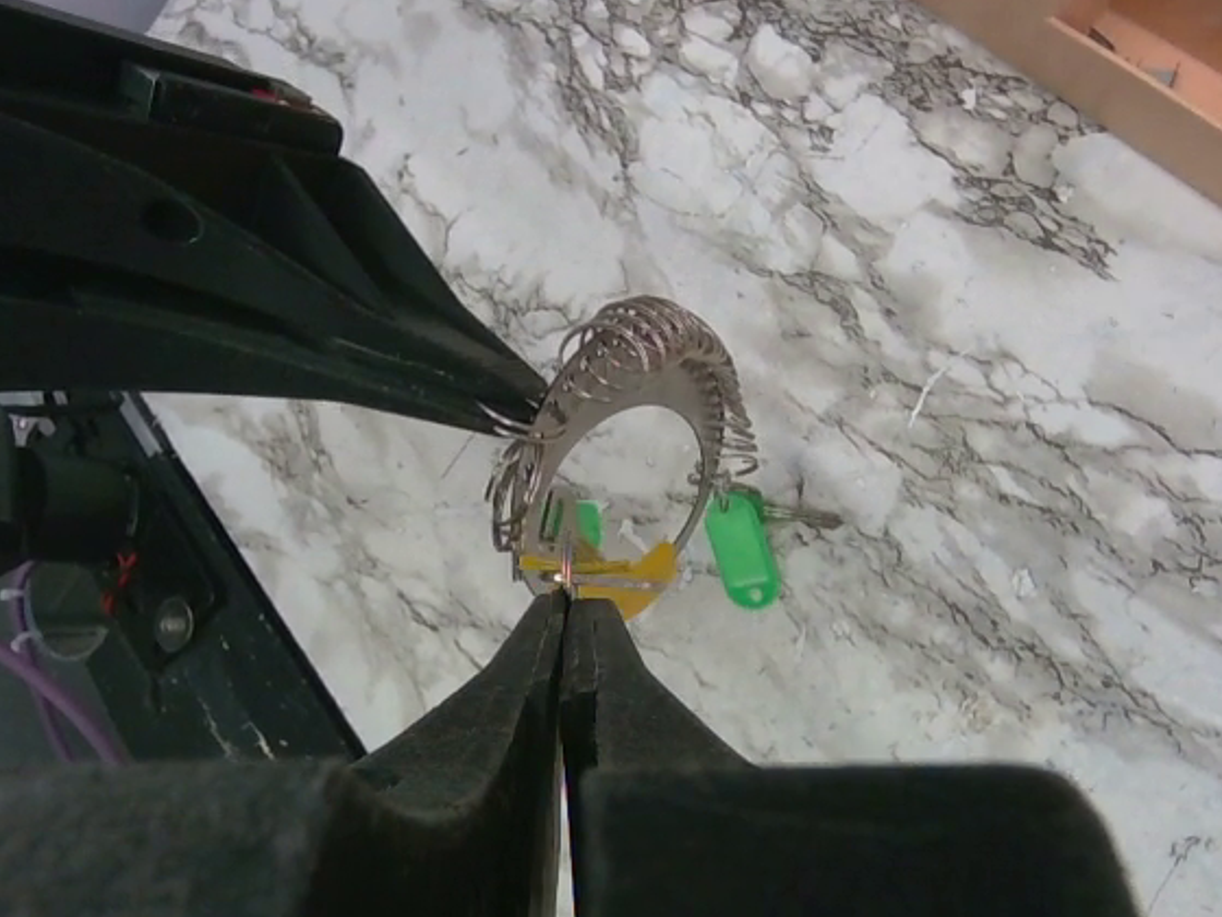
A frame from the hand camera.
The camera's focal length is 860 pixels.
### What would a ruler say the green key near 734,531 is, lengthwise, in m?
Approx. 0.05m.

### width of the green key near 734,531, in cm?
Approx. 2cm.

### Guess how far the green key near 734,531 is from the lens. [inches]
Approx. 13in.

